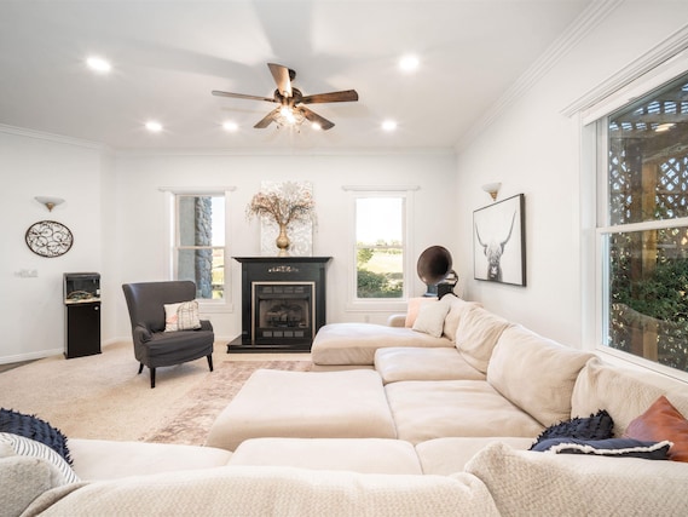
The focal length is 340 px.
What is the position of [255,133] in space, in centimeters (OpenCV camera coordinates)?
(-113, -159, 430)

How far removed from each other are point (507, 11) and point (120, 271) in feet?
18.1

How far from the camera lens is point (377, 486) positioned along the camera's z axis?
56 cm

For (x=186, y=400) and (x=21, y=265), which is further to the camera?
(x=21, y=265)

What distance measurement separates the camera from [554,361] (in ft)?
5.16

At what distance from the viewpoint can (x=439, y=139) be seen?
14.9 ft

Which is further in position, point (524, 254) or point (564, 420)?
point (524, 254)

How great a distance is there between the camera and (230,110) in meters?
3.60

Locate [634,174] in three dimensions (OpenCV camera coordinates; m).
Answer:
(1.69, -0.49, 1.93)

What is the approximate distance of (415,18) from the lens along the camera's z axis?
2.18m

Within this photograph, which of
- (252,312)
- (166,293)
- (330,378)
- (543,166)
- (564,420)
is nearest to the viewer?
(564,420)

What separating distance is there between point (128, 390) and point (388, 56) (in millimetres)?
3701

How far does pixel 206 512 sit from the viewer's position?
514 mm

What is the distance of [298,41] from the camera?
2411 mm

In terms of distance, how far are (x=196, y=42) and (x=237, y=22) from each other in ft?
1.39

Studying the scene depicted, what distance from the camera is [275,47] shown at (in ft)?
8.13

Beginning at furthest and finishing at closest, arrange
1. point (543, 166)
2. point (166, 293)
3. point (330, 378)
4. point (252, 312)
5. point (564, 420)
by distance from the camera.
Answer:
point (252, 312)
point (166, 293)
point (543, 166)
point (330, 378)
point (564, 420)

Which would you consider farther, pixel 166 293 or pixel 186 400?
pixel 166 293

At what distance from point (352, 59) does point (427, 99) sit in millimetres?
1051

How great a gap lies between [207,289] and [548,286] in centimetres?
444

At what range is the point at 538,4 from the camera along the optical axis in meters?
2.04

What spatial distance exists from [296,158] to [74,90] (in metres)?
2.56

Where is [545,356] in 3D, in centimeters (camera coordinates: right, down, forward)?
(100, 48, 164)
